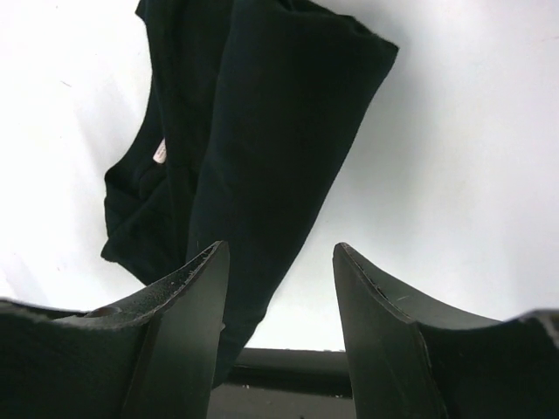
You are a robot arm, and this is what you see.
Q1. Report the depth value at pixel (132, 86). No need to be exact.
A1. The distance from the camera to pixel (132, 86) is 25cm.

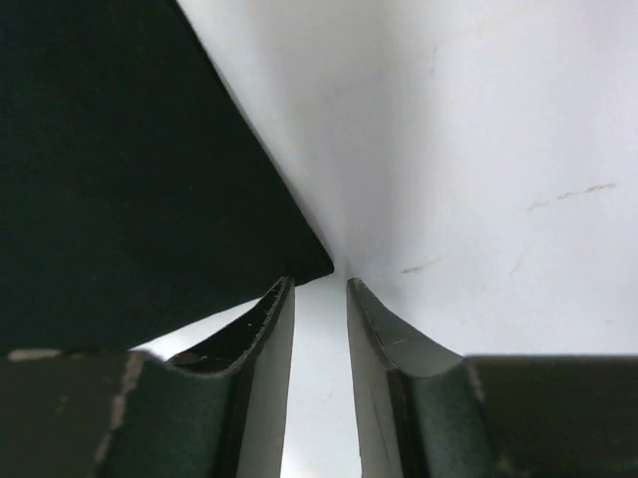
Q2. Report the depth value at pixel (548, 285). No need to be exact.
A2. The distance from the camera to pixel (548, 285) is 13cm.

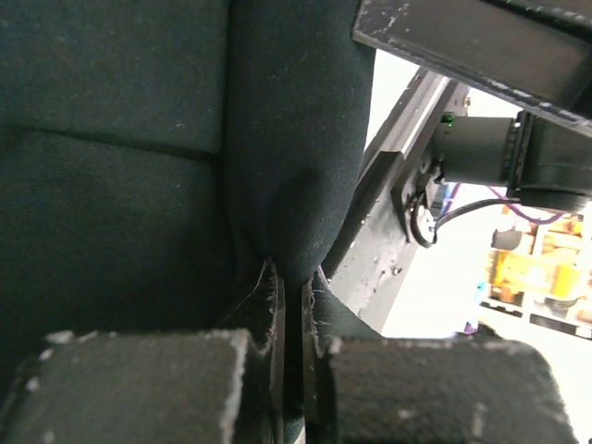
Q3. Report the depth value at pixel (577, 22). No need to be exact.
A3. The distance from the camera to pixel (577, 22) is 10cm.

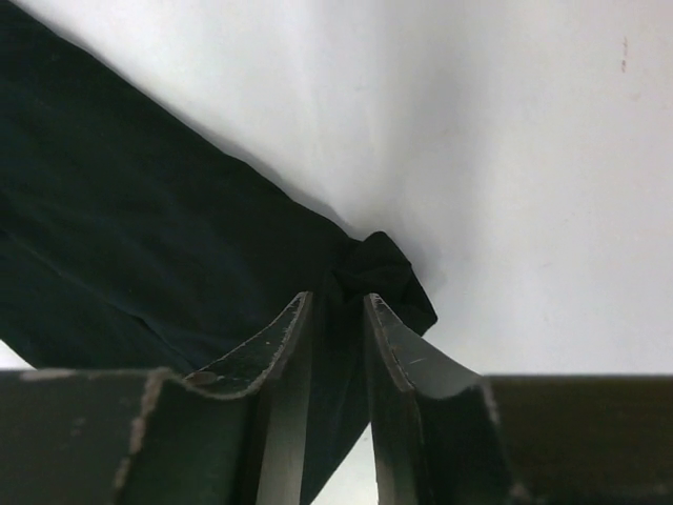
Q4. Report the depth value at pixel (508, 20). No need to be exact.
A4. The distance from the camera to pixel (508, 20) is 13cm.

